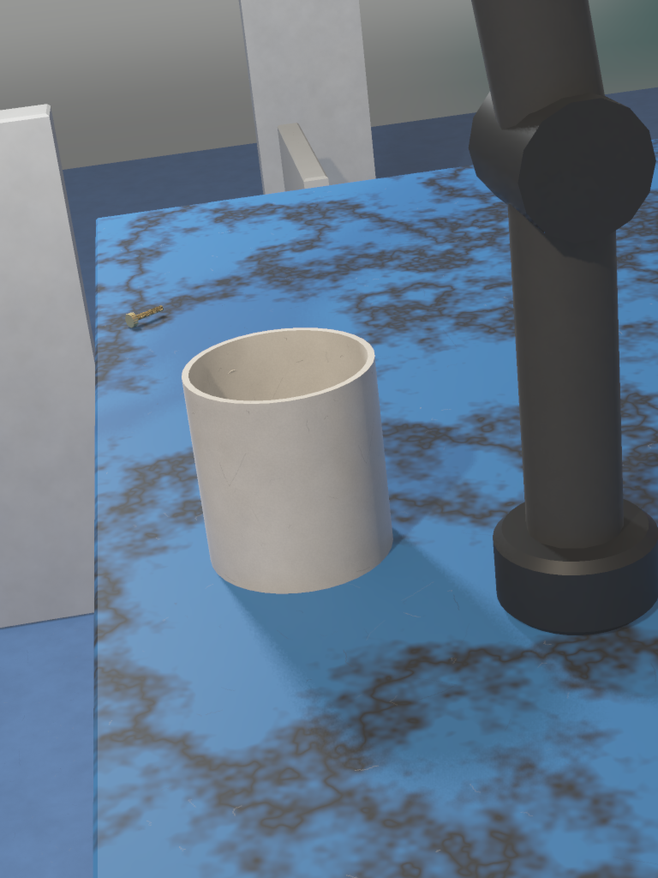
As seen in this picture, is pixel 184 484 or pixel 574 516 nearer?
pixel 574 516

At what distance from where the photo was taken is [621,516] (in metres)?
0.629

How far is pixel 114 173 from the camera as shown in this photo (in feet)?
15.976

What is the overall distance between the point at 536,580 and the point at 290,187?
2.269m

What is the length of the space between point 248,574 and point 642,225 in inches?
21.05

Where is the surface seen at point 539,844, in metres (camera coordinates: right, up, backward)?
(0.071, -0.137, -0.514)

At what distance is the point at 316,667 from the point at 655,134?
4.229 m

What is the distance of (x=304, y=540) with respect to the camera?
0.670 meters

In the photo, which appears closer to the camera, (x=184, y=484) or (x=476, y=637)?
(x=476, y=637)

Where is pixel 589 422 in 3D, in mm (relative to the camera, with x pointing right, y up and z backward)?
(102, 7, -598)

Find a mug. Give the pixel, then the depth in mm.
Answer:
(290, 459), 653 mm

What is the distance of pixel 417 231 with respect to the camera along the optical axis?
44.92 inches

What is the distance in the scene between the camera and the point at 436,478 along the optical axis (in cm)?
76.8

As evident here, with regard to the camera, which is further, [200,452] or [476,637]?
[200,452]

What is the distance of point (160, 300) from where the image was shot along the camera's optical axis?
106.1 cm

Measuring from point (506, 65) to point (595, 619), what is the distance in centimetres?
22.4

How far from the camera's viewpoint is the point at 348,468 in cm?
66.5

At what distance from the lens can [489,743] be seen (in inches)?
22.32
